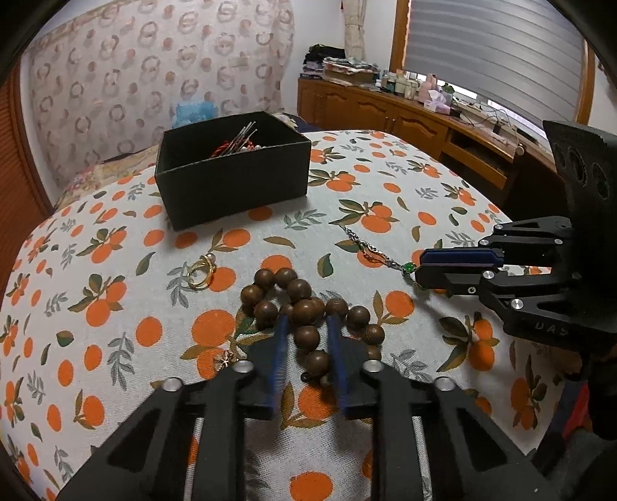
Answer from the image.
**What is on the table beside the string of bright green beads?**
The beads on the table are brown, not bright green.

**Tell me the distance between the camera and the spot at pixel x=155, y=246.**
The spot at pixel x=155, y=246 sits about 16.7 centimetres away.

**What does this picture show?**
Black robotic grippers are at a table with a fruit-patterned cloth, which holds an open black box, a string of brown beads and other small jewellery-like items.

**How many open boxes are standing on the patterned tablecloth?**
There is one open box on the tablecloth.

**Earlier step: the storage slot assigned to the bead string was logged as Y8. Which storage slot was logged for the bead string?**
Slot Y8

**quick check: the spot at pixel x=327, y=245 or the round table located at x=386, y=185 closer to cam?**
The closer one is the spot at pixel x=327, y=245.

